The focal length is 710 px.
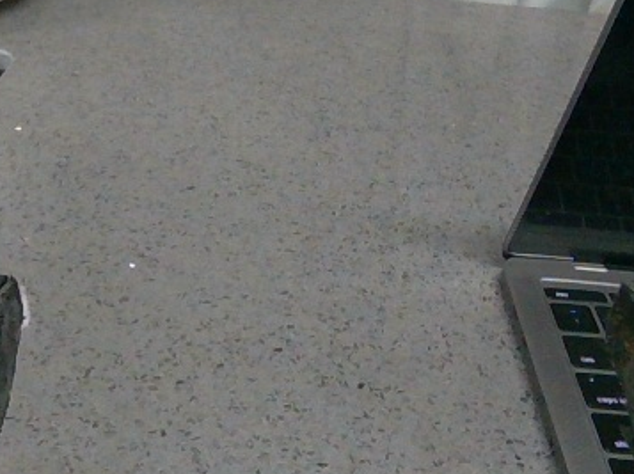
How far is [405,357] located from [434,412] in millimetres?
28

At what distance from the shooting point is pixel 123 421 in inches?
10.30

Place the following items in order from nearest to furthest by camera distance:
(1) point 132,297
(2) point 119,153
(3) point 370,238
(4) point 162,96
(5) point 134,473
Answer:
(5) point 134,473 < (1) point 132,297 < (3) point 370,238 < (2) point 119,153 < (4) point 162,96

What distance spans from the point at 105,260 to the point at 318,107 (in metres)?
0.196

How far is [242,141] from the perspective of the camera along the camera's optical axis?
1.382 ft

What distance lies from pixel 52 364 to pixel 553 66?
1.438 feet

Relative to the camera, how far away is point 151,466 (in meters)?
0.250

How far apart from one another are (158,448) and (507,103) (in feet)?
1.146

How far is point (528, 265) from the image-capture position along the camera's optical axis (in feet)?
1.155

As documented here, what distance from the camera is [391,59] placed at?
0.535 meters

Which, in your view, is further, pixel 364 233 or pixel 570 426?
pixel 364 233

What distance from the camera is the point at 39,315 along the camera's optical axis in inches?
11.65

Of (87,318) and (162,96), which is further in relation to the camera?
(162,96)

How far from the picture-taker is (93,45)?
0.506 meters

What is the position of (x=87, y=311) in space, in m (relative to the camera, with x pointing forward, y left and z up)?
(0.301, 0.099, -0.032)

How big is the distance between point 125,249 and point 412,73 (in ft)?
0.902

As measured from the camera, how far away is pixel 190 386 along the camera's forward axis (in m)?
0.278

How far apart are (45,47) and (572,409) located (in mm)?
416

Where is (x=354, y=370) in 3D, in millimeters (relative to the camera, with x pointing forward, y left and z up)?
(295, -14, -53)

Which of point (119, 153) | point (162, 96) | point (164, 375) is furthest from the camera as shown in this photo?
point (162, 96)

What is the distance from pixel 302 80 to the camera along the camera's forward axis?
0.493 m

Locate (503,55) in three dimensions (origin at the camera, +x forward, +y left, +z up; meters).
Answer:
(0.561, -0.145, 0.142)

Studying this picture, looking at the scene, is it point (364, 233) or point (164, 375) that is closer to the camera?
point (164, 375)
